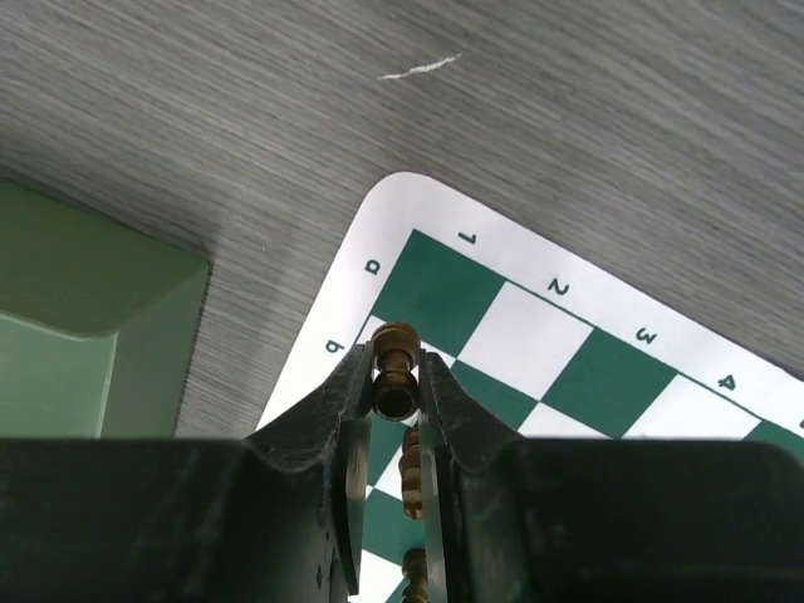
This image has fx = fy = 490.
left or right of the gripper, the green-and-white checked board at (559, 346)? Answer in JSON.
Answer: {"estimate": "right"}
